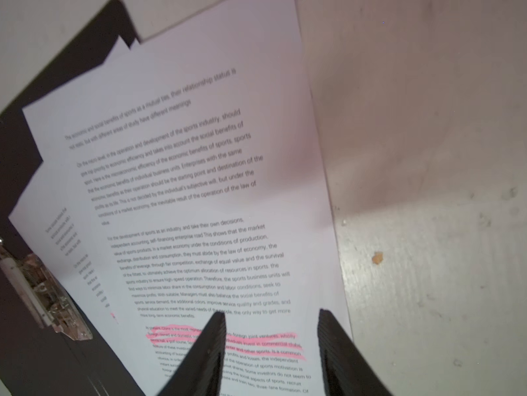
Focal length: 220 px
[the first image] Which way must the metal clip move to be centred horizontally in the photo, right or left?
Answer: right
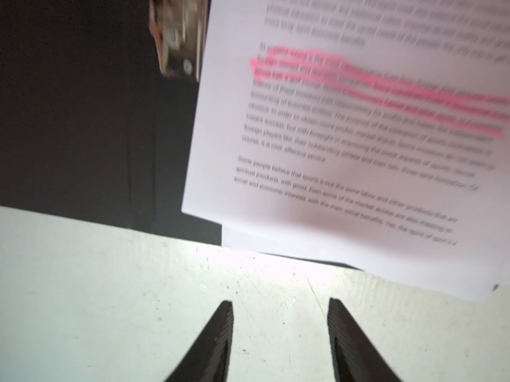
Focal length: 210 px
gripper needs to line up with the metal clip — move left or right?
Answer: left
